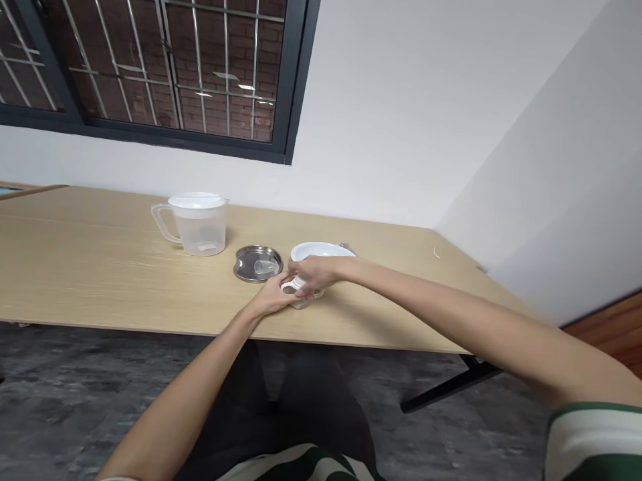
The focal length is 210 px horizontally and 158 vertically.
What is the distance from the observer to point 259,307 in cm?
39.1

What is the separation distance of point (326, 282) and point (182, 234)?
45.3 centimetres

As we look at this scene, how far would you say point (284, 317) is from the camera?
1.474 ft

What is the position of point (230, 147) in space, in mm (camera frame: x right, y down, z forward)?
(-392, -529, 859)

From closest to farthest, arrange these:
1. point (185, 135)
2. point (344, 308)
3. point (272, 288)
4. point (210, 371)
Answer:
point (210, 371) → point (272, 288) → point (344, 308) → point (185, 135)

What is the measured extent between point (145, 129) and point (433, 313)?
1.241 meters

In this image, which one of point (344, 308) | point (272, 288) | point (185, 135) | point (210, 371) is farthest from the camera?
point (185, 135)

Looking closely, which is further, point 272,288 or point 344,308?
point 344,308

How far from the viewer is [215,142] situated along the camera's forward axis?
2.778ft

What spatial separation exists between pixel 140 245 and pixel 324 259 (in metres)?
0.604

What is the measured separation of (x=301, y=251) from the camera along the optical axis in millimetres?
605

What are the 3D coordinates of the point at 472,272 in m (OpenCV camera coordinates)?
(0.554, 0.157, 0.825)

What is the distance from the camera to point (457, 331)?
0.242m

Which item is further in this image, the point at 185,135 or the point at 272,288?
the point at 185,135

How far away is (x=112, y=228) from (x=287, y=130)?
0.815 meters

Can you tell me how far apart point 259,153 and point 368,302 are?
0.874 m

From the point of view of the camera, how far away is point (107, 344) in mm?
878

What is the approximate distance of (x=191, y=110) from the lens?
1.521 m

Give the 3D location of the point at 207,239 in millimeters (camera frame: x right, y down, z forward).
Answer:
(-341, -2, 589)

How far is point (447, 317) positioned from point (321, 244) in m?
0.417

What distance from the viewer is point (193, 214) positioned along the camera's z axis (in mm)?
505

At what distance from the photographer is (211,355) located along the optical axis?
304 mm
